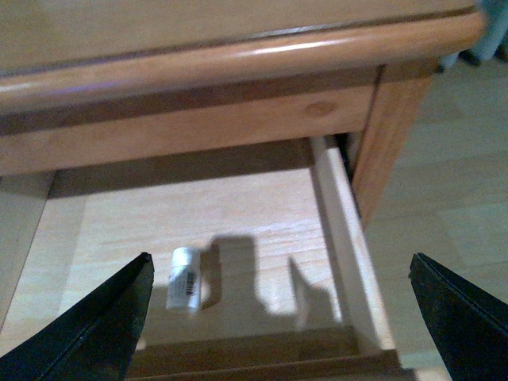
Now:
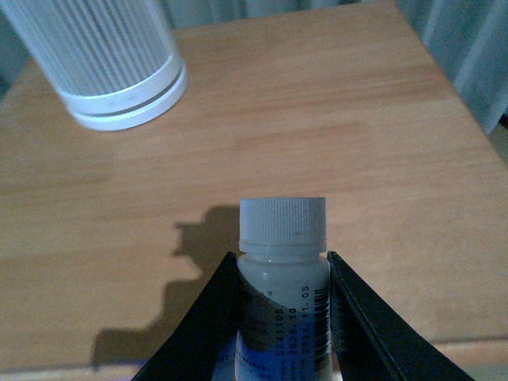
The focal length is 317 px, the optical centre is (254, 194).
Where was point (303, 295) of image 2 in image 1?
moved
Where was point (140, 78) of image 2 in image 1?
out of view
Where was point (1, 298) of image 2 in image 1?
out of view
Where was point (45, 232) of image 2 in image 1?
out of view
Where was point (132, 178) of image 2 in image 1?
out of view
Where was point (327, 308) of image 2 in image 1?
on the gripper
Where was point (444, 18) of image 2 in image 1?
out of view
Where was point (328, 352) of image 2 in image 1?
on the gripper
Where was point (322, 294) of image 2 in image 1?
on the gripper
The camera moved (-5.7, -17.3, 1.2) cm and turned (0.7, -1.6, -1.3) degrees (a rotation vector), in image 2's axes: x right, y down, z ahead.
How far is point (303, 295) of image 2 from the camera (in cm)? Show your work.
In image 1: it moved, so can't triangulate
Depth ≈ 8.3 cm
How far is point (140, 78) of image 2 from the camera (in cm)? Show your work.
In image 1: out of view, so can't triangulate
Depth ≈ 27.7 cm
